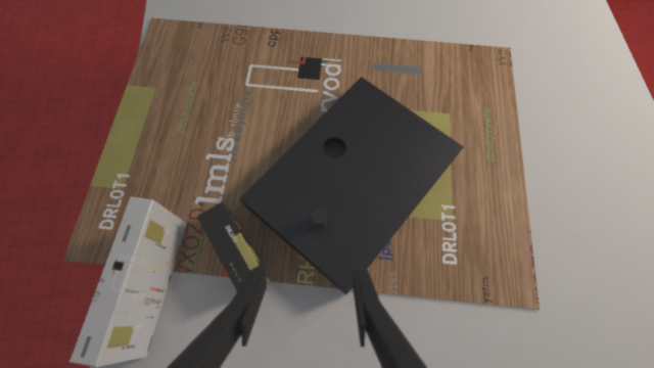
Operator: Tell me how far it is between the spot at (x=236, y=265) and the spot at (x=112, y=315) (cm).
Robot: 9.1 cm
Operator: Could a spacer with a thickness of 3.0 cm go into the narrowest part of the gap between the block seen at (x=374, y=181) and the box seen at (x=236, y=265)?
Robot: No
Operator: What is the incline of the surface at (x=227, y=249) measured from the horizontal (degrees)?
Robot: 0 deg
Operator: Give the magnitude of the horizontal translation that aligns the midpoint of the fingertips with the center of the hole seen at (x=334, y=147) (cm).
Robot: 13.7 cm
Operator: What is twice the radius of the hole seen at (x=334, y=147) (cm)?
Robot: 2.3 cm
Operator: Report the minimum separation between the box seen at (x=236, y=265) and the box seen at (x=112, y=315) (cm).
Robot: 2.0 cm
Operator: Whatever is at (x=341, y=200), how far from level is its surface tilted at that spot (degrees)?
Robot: 0 deg
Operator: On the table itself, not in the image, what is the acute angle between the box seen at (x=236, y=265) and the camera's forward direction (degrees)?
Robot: 34 deg
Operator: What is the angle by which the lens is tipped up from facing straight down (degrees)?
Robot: 21 deg
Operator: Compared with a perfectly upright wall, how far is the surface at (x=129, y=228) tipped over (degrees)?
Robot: 90 deg
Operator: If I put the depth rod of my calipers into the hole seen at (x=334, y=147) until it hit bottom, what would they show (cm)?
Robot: 1.1 cm
